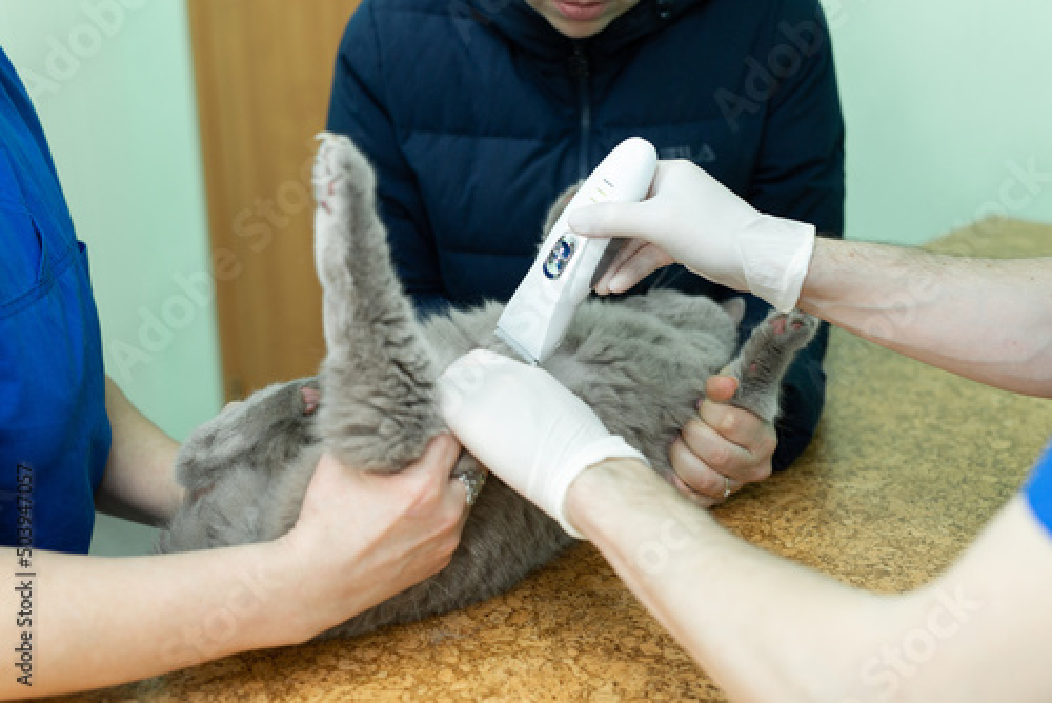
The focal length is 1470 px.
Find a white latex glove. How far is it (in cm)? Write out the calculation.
Position in the image: (701, 236)
Edges: (573, 213), (808, 259)
Size in pixels = √((808 - 573)² + (259 - 213)²) = 239 px
Real size ≈ 16.0 cm
Distance = focal length · real size / size in pixels = 1470 · 16.0 / 239 = 98.4 cm
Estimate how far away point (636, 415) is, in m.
1.032
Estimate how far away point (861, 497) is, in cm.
106.7
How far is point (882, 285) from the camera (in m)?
0.989
